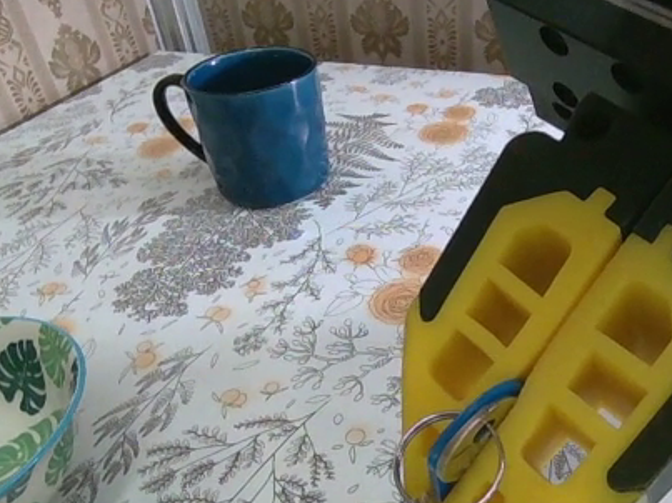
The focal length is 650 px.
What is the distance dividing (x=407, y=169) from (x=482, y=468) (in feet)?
1.319

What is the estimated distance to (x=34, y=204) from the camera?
1.712 ft

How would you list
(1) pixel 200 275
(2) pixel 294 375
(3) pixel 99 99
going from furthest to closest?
(3) pixel 99 99 > (1) pixel 200 275 > (2) pixel 294 375

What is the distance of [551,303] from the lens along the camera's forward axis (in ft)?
0.340

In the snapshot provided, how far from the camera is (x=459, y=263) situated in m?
0.117

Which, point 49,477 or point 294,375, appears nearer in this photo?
point 49,477

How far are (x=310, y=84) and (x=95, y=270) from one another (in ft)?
0.600

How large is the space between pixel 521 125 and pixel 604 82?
1.434ft

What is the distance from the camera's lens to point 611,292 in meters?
0.098

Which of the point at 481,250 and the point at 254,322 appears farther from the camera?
the point at 254,322

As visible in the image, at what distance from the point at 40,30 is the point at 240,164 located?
1.187 feet

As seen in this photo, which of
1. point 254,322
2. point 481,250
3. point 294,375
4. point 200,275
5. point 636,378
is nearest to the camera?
point 636,378

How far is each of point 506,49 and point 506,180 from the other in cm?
3.4

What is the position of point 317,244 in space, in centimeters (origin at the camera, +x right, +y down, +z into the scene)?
(-1.1, -0.4, 42.5)

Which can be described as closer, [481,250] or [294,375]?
[481,250]

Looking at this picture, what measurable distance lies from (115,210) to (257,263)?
0.141m

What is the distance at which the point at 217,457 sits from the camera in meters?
0.293

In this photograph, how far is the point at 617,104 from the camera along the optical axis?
0.373 feet

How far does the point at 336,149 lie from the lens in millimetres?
536

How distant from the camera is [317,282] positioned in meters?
0.391

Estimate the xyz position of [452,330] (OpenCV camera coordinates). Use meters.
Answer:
(0.021, 0.014, 0.115)

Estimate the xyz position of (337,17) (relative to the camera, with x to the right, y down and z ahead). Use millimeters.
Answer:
(4, -254, 736)

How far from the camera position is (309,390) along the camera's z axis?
12.56 inches
